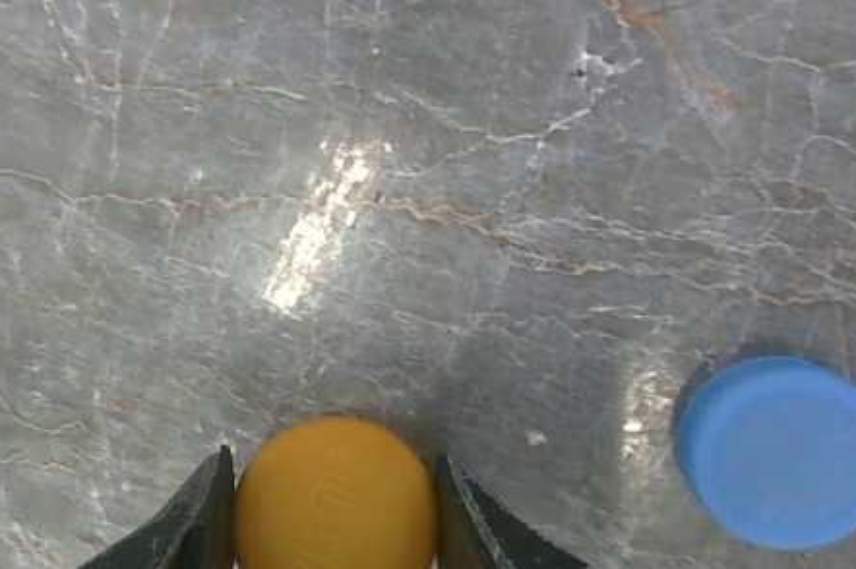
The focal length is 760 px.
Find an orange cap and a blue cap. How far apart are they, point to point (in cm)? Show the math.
Orange cap: pixel (336, 523), depth ~ 13.8 cm
Blue cap: pixel (785, 451), depth ~ 12.7 cm
Difference in the image plane ~ 7.7 cm
Depth difference = 13.8 - 12.7 = 1.1 cm
Straight-line distance = sqrt(difference in the image plane**2 + depth difference**2) = sqrt(7.7**2 + 1.1**2) = 7.8 cm
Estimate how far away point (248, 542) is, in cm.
13.9
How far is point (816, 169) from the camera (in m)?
0.13
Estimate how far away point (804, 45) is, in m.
0.12
